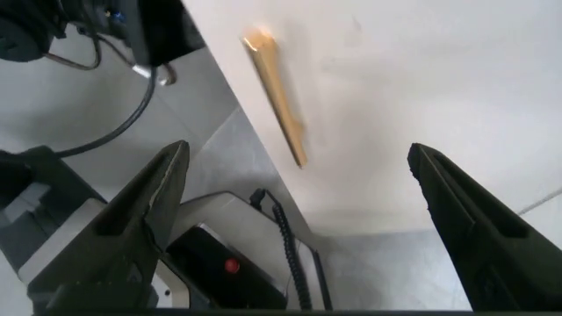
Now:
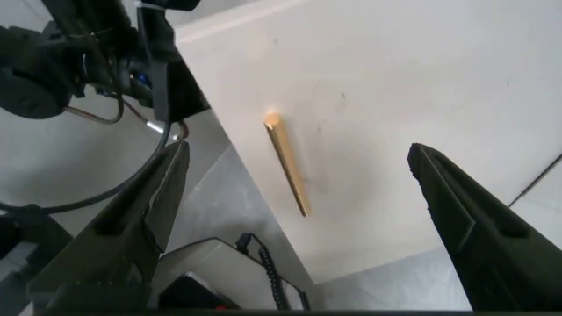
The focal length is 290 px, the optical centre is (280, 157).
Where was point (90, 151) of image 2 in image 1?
[98, 99]
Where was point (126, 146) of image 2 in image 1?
[135, 94]
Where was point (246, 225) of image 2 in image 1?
[259, 181]
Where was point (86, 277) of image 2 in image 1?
on the gripper
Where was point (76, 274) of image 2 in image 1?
on the gripper
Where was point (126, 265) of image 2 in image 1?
on the gripper
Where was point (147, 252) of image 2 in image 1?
on the gripper
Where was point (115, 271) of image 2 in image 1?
on the gripper
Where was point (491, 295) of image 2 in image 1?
on the gripper
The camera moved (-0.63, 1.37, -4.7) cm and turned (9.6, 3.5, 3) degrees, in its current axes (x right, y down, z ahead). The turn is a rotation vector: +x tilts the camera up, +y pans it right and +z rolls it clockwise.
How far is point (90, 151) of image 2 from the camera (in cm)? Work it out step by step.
Match in image 1: (98, 99)
Lens distortion: small
Corrected for the turn = (98, 99) rotated by (-9.6, -3.5, -3) degrees = (74, 157)
Disparity in x = 74 − 90 = -16 px
Pixels from centre = 74 − 280 = -206 px
Depth = (focal length × move right − pixels from centre × move ahead) / disparity = (290 × (-0.63) − (-206) × (-4.7)) / (-16) = (-182.7 − 968.2) / (-16) = -1150.9 / (-16) = 71.9 cm
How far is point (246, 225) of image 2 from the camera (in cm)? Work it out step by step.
Match in image 1: (259, 181)
Lens distortion: small
Corrected for the turn = (259, 181) rotated by (-9.6, -3.5, -3) degrees = (243, 233)
Disparity in y = 233 − 225 = 8 px, too small to triangulate
Depth ≈ 92.6 cm
